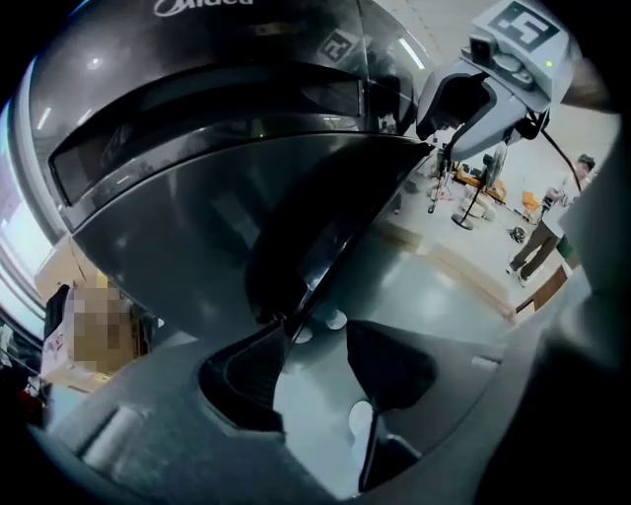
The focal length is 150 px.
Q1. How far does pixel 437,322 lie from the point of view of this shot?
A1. 24.5 inches

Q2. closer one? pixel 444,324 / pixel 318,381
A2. Pixel 318,381

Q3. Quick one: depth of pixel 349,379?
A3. 19.2 inches

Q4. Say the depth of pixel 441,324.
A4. 24.0 inches

